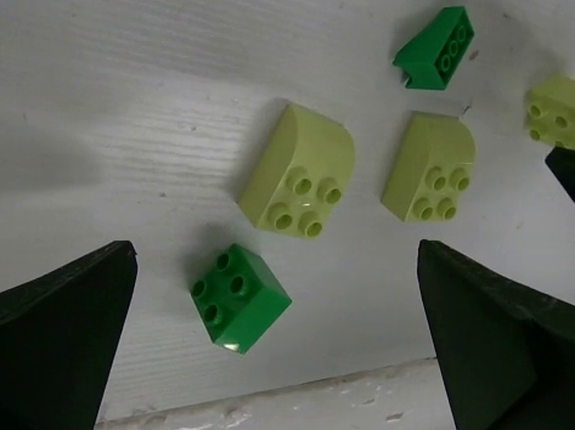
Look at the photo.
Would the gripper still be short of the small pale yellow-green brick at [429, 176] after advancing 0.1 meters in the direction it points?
no
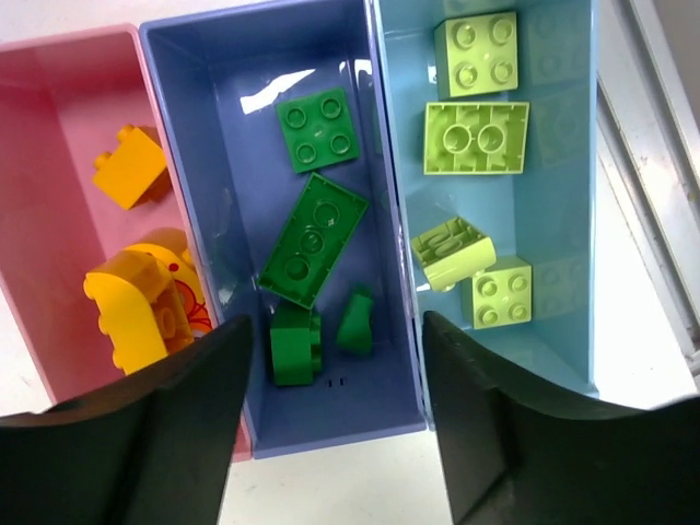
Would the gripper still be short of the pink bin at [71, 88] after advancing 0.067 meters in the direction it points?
yes
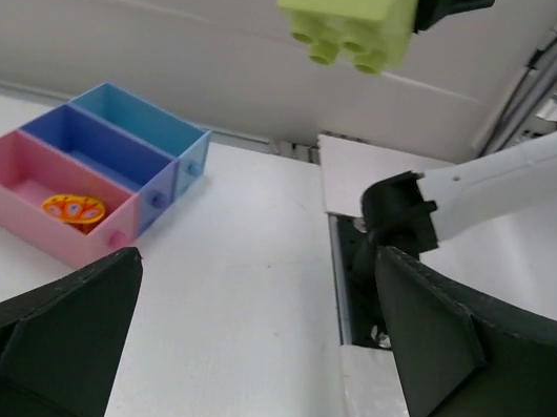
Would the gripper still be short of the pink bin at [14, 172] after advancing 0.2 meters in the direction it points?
yes
